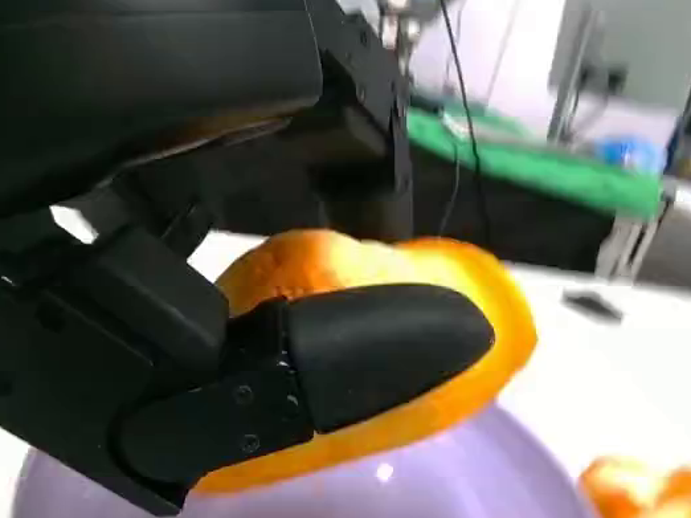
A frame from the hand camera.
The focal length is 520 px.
Operator: For my depth test, please say which of the spot at pixel (638,96) and the spot at pixel (538,78) is the farther object.
Robot: The spot at pixel (538,78) is the farther one.
Operator: If you stretched a string from the spot at pixel (485,513) straight to the spot at pixel (538,78), how long would it be?
Robot: Roughly 1965 mm.
Operator: Please report the distance between the lens and the spot at pixel (469,40).
Robot: Its depth is about 1846 mm.
Operator: How far is it from the spot at pixel (445,209) over to the spot at pixel (670,202)?
Robot: They're about 361 mm apart.
